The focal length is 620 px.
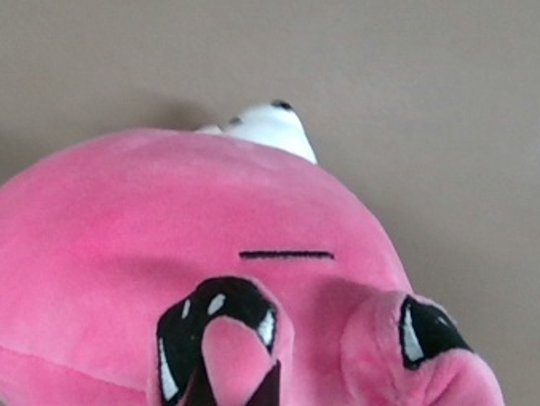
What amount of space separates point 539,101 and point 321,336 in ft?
2.09

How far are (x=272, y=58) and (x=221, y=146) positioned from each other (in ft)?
1.30

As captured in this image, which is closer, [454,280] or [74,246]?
[74,246]

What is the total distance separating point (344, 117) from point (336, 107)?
0.046ft

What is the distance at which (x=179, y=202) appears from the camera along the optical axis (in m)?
0.20

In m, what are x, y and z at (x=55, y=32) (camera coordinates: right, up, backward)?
(-0.186, 0.148, -0.532)

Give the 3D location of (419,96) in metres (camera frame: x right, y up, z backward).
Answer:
(0.163, 0.116, -0.672)

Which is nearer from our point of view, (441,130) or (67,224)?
(67,224)

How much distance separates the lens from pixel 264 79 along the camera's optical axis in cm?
60.7

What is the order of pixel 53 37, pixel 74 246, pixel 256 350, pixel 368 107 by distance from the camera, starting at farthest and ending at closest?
pixel 368 107 → pixel 53 37 → pixel 74 246 → pixel 256 350

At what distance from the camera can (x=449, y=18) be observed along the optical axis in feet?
2.19

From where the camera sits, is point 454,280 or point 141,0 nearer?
point 141,0

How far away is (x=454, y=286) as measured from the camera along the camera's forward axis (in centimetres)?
73.6

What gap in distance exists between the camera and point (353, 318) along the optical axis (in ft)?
0.64

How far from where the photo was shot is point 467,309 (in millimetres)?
749

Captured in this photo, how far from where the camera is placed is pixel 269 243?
20.3cm

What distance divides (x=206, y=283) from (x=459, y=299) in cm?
63.2

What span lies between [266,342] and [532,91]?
26.47 inches

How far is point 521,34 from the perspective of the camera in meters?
0.70

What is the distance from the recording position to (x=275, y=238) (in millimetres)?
204

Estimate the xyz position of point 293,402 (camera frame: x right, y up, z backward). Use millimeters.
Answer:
(7, -61, -193)

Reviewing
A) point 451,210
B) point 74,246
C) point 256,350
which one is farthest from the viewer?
point 451,210

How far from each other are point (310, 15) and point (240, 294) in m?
0.50
